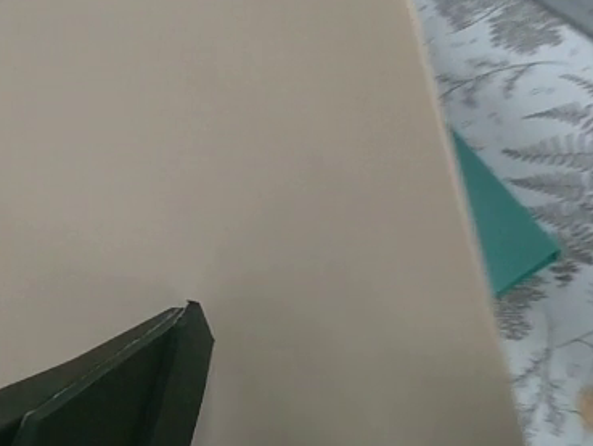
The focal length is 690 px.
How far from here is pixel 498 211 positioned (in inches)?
13.67

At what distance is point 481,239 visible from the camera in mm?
346

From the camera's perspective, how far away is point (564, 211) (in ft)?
1.188

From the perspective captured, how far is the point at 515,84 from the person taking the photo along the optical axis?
40.8 centimetres

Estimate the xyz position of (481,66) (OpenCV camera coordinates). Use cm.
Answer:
(11.5, -9.7, 41.7)

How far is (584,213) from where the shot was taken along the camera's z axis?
0.361m

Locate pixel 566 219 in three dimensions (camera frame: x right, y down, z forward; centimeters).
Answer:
(14.8, -0.2, 36.0)

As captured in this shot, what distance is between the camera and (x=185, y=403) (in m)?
0.139

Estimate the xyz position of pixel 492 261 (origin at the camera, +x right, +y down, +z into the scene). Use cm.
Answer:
(9.9, 1.9, 33.7)

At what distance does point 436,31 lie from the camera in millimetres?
434

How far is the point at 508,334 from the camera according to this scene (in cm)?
33.1

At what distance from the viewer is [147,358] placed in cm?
12.1
